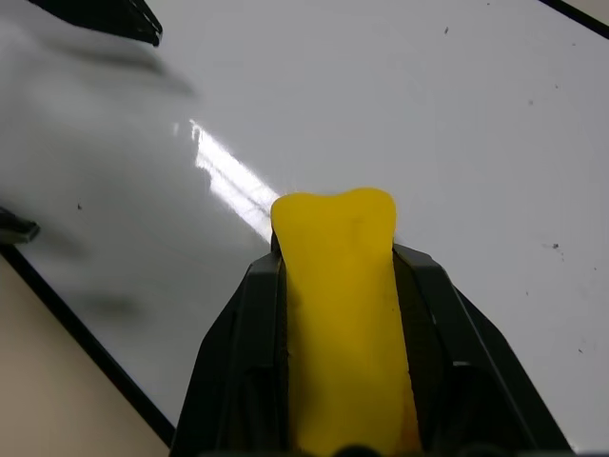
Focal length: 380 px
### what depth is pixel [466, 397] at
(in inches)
2.5 inches

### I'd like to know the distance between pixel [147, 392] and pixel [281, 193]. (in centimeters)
6.7 centimeters

